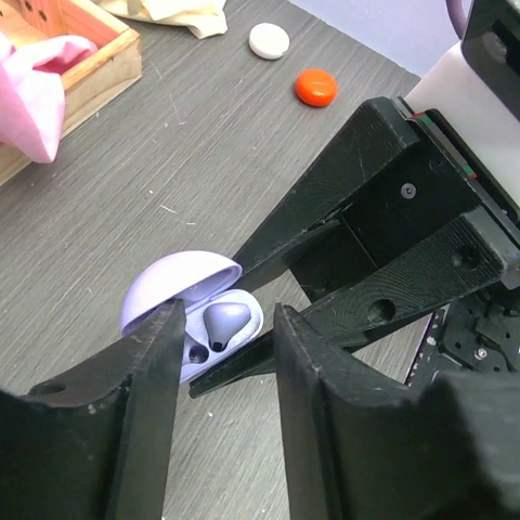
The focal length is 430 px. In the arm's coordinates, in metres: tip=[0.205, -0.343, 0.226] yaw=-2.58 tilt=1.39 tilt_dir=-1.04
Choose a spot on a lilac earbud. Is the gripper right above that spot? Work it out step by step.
Lilac earbud: at (224, 319)
Going straight down, the gripper lands at: (184, 410)
Offset right in the picture ≈ 0.000 m
Offset up in the picture ≈ -0.004 m
Picture right, in the arm's axes = (cos(yaw), sin(yaw)) = (cos(-2.58), sin(-2.58)) = (-0.846, -0.533)
Picture up, in the arm's axes = (-sin(yaw), cos(yaw)) = (0.533, -0.846)
Move = offset right * picture right + offset up * picture up = 0.000 * (-0.846, -0.533) + (-0.004) * (0.533, -0.846) = (-0.002, 0.003) m
Target = tip + move = (0.205, -0.343) + (-0.002, 0.003) = (0.203, -0.340) m
Distance to move = sqrt((-0.002)^2 + 0.003^2) = 0.004 m
Lined up (within 0.02 m)? 0.004 < 0.02, so yes
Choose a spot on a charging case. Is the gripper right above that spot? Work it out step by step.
Charging case: at (193, 276)
Going straight down, the gripper lands at: (184, 410)
Offset right in the picture ≈ -0.013 m, after correcting for the viewing angle (in raw pixels, the point is right of the landing spot)
Offset up in the picture ≈ 0.006 m
Picture right, in the arm's axes = (cos(yaw), sin(yaw)) = (cos(-2.58), sin(-2.58)) = (-0.846, -0.533)
Picture up, in the arm's axes = (-sin(yaw), cos(yaw)) = (0.533, -0.846)
Move = offset right * picture right + offset up * picture up = -0.013 * (-0.846, -0.533) + 0.006 * (0.533, -0.846) = (0.014, 0.002) m
Target = tip + move = (0.205, -0.343) + (0.014, 0.002) = (0.219, -0.341) m
Distance to move = sqrt(0.014^2 + 0.002^2) = 0.014 m
Lined up (within 0.02 m)? 0.014 < 0.02, so yes
